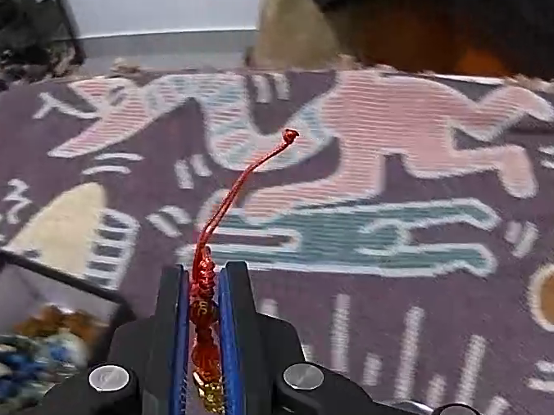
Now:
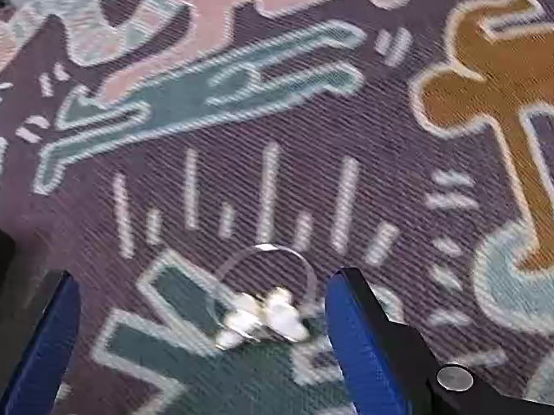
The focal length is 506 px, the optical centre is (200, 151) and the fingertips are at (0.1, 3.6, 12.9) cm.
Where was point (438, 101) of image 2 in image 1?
[549, 299]
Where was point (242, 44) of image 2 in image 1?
[391, 198]
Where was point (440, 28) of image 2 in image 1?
out of view
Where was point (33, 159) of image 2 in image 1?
[169, 254]
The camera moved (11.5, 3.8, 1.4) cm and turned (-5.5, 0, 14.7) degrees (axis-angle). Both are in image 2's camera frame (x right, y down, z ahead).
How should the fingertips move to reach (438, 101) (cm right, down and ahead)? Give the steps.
Match in image 1: (549, 299)
Lens distortion: too large to triangulate
Depth by eye ≈ 25.9 cm
Right of the camera ≈ 13.2 cm
Down from the camera ≈ -2.8 cm
From the fingertips = (right, down, depth) − fingertips = (13.2, -2.8, 25.9) − (0.1, 3.6, 12.9) = (13.1, -6.4, 13.0) cm
If I closed now, would that point be between the fingertips? no
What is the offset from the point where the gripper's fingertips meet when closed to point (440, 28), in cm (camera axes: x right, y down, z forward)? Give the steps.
Match in image 1: out of view, so can't triangulate
Depth by eye ≈ 28.9 cm
Right of the camera ≈ 15.3 cm
Down from the camera ≈ -7.8 cm
From the fingertips = (right, down, depth) − fingertips = (15.3, -7.8, 28.9) − (0.1, 3.6, 12.9) = (15.2, -11.4, 16.0) cm
If I closed now, would that point be between the fingertips? no
